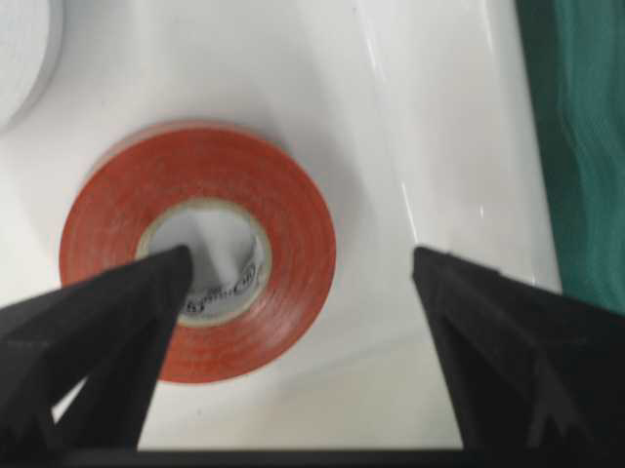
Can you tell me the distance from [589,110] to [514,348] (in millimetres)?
137

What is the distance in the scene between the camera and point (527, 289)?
0.116 meters

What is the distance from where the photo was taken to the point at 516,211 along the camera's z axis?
17.0 cm

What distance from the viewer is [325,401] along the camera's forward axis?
8.35 inches

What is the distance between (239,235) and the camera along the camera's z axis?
0.621ft

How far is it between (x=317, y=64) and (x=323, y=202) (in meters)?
0.042

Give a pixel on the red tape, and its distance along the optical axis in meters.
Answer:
(118, 224), 0.169 meters

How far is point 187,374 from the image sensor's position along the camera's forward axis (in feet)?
0.598

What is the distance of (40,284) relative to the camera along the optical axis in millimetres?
189

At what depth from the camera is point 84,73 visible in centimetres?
17.5

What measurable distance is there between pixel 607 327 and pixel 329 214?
0.095 meters

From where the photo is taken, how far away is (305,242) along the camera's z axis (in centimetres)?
18.0

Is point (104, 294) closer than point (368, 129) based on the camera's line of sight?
Yes

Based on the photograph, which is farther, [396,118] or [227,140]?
[396,118]

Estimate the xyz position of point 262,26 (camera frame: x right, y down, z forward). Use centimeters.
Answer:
(-1.3, -6.2, 18.1)

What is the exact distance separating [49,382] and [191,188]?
0.281 ft

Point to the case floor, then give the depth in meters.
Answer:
(439, 146), 0.188 meters

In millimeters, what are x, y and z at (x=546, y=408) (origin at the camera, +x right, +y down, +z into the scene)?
(35, 24, 94)

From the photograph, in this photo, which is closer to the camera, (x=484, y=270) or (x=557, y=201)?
(x=484, y=270)
